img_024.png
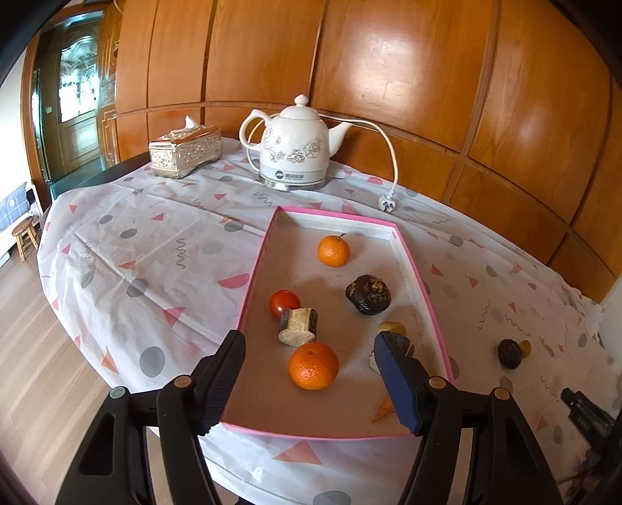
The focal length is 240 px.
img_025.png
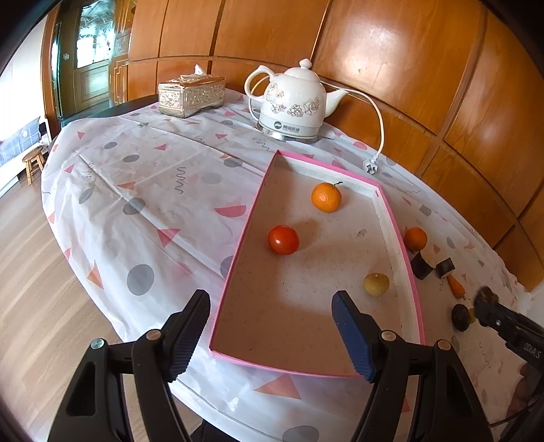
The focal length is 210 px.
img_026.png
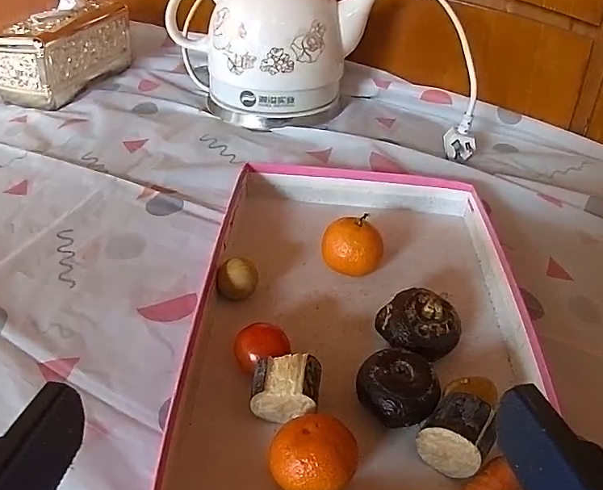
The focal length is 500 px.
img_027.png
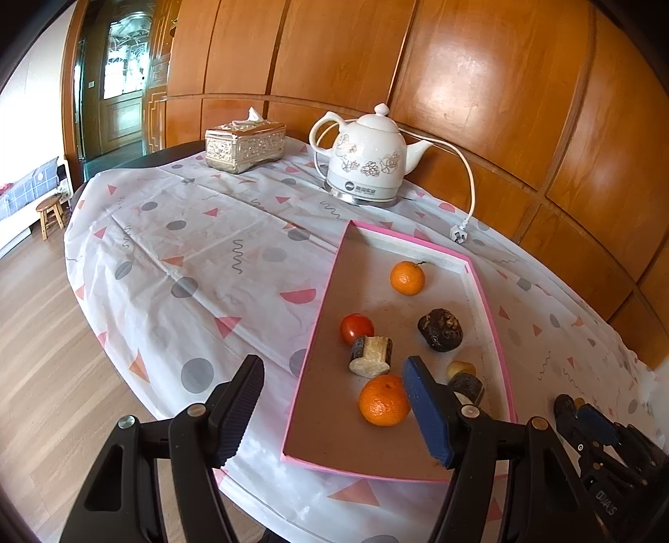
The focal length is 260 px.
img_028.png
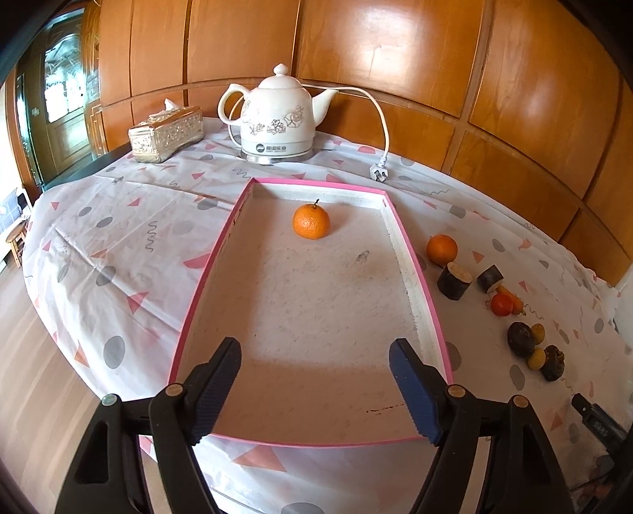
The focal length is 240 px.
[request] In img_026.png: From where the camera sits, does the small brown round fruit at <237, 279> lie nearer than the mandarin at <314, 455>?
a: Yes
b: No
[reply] b
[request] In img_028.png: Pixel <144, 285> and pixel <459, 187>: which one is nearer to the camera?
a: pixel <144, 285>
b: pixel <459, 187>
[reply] a
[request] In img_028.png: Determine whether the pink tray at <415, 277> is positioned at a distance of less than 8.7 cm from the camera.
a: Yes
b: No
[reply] b
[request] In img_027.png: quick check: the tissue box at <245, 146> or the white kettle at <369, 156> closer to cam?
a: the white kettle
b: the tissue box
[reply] a
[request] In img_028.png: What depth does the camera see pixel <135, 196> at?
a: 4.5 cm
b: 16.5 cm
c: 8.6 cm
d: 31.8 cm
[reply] d
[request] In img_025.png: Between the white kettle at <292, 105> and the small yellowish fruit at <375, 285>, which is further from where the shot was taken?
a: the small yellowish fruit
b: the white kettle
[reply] b
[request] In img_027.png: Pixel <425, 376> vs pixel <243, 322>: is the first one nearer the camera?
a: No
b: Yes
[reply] b
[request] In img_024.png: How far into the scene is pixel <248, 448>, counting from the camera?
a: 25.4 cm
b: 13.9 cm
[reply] b
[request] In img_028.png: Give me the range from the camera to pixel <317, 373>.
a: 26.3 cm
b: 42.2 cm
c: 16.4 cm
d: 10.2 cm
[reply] c
